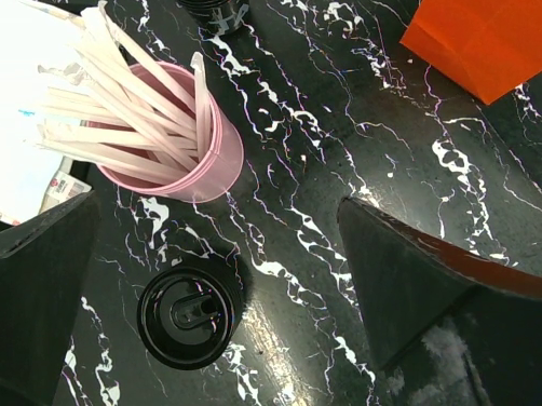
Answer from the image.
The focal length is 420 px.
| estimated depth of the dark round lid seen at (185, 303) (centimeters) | 38.9 |
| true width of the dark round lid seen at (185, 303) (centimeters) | 8.7 |
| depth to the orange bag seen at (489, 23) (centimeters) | 32.6 |
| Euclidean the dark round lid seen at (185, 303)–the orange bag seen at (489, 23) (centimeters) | 34.9 |
